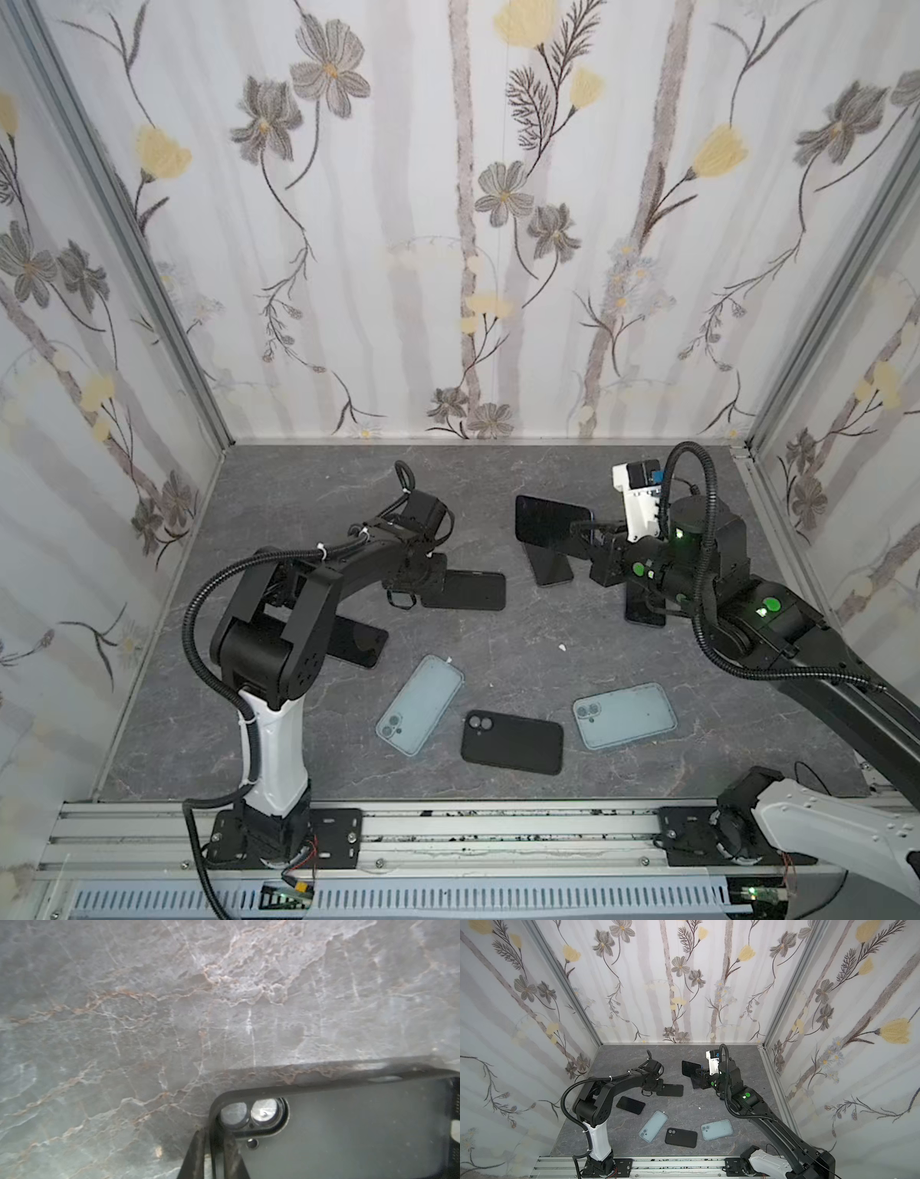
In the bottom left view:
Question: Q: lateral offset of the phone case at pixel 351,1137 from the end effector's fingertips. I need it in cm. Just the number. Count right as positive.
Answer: 8.3

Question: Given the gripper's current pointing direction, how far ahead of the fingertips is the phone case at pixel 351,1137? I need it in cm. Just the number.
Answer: 0.7

